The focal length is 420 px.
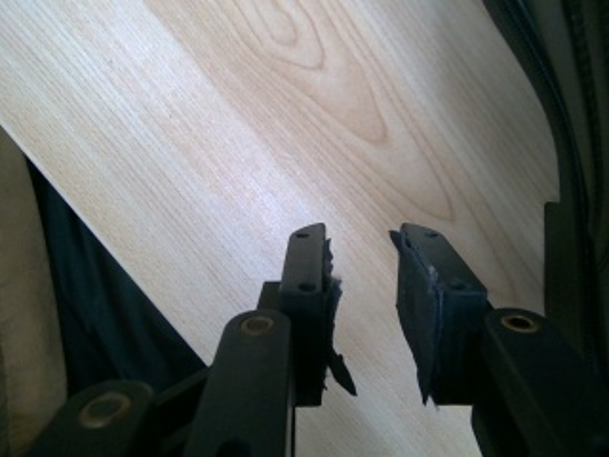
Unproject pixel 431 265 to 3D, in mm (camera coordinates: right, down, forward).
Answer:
(26, 8, 82)

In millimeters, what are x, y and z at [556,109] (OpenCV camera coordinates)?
(83, -39, 130)

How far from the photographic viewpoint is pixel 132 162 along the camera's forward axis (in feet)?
0.578

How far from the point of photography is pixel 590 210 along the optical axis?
0.102 meters

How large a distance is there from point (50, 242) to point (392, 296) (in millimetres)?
211

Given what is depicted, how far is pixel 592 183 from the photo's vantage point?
0.319ft

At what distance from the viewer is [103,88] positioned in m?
0.174

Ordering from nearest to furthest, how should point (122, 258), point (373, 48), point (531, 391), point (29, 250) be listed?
point (531, 391), point (373, 48), point (122, 258), point (29, 250)

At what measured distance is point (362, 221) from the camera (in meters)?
0.163

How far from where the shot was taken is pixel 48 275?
0.838ft

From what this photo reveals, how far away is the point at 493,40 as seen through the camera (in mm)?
145

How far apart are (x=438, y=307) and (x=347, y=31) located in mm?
119

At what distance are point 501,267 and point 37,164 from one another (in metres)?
0.198

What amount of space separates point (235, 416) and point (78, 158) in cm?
16.3

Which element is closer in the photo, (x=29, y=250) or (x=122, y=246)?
(x=122, y=246)

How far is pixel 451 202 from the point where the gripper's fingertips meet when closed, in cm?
6.3

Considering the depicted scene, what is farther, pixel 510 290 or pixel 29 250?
pixel 29 250

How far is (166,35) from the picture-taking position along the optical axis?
0.544 feet

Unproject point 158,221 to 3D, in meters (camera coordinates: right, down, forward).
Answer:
(-0.061, -0.003, 0.178)

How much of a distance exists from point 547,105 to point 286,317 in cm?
12.0

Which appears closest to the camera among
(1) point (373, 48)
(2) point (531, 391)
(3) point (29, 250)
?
(2) point (531, 391)

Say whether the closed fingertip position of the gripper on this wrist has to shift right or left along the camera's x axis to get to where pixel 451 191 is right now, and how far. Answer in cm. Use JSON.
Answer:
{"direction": "right", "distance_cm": 4.1}

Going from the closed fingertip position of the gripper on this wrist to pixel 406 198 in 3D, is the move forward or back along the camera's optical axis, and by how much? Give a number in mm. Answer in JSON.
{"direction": "forward", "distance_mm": 47}

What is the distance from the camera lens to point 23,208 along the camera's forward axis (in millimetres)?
243

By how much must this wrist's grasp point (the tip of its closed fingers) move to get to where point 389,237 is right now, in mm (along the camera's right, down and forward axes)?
(18, -3, 51)

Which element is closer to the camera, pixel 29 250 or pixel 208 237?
pixel 208 237

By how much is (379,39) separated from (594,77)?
0.085 m
